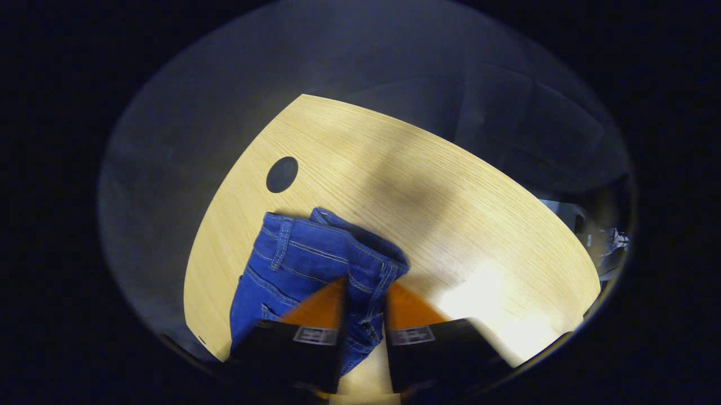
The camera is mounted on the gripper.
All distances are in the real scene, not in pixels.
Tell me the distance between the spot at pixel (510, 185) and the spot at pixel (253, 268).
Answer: 281 mm
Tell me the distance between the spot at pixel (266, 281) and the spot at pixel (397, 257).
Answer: 134 mm
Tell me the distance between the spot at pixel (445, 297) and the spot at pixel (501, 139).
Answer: 682 mm
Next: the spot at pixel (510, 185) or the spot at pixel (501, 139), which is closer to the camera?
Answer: the spot at pixel (510, 185)
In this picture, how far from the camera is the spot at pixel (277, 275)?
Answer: 151 mm
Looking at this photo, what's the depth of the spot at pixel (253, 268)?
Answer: 164 mm
